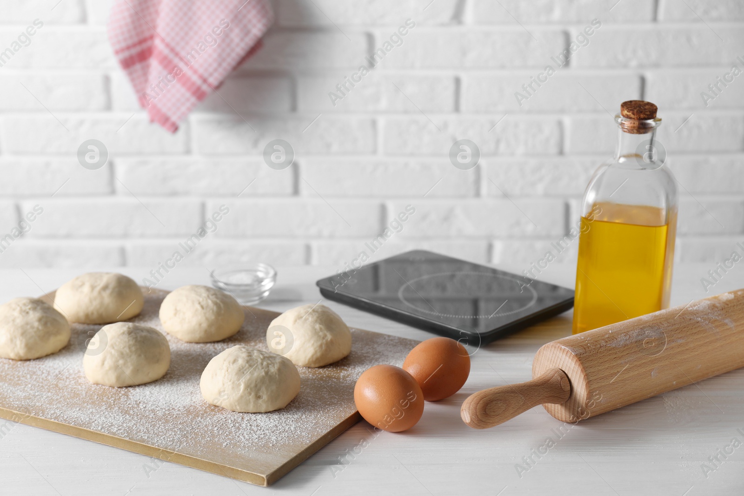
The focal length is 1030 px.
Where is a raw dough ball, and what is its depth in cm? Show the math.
Position in the image: (249, 380)
Endpoints: (202, 379), (299, 382)
Size in pixels = sqrt((299 - 202)^2 + (382 - 379)^2) = 97 px
Real size: about 7.2 cm
Distance from the camera = focal length * real size / size in pixels = 1030 * 7.2 / 97 = 76.5 cm
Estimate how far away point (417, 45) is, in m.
1.364
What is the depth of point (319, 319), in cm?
84.3
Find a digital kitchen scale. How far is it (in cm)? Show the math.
Position in the image: (448, 297)
Endpoints: (316, 283), (568, 308)
Size in pixels = sqrt((568 - 316)^2 + (308 - 283)^2) = 253 px
Real size: about 23.4 cm
Distance from the camera = focal length * real size / size in pixels = 1030 * 23.4 / 253 = 95.3 cm
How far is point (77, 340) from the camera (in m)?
0.887
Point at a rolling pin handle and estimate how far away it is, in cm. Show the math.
Position in the image: (514, 399)
Endpoints: (460, 416), (570, 381)
Size in pixels = sqrt((570 - 460)^2 + (416 - 381)^2) = 115 px
Real size: about 8.0 cm
Distance from the camera = focal length * real size / size in pixels = 1030 * 8.0 / 115 = 71.7 cm
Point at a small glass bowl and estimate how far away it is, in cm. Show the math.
Position in the image: (245, 282)
Endpoints: (212, 281), (275, 282)
Size in pixels = sqrt((275 - 212)^2 + (282 - 281)^2) = 63 px
Real size: about 6.2 cm
Distance from the camera = focal length * real size / size in pixels = 1030 * 6.2 / 63 = 101.4 cm
